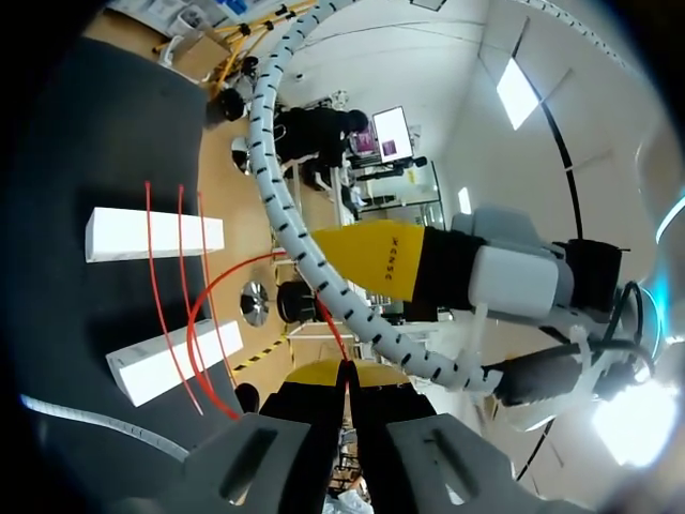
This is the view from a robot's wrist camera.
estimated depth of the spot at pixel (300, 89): 2.28 m.
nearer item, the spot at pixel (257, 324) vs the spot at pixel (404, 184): The spot at pixel (257, 324).
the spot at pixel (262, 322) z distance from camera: 1.77 m.
